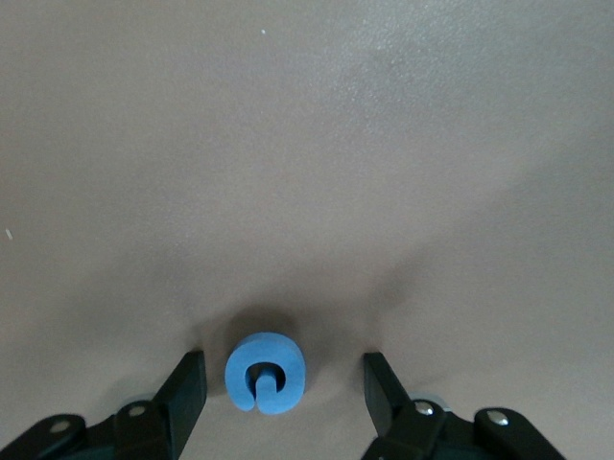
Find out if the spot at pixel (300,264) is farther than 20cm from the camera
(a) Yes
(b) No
b
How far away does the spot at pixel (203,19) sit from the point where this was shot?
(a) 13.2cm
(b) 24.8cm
a
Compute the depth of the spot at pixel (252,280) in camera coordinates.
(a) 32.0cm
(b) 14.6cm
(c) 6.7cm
b
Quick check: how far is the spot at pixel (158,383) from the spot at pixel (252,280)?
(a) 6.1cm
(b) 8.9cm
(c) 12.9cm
a
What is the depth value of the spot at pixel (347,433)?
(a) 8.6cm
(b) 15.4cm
b
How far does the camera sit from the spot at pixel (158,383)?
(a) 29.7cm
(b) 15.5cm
b
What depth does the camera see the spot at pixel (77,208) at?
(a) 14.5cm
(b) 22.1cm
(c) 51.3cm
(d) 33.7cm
a
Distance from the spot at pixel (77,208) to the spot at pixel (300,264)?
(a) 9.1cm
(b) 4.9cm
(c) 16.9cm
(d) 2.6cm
a
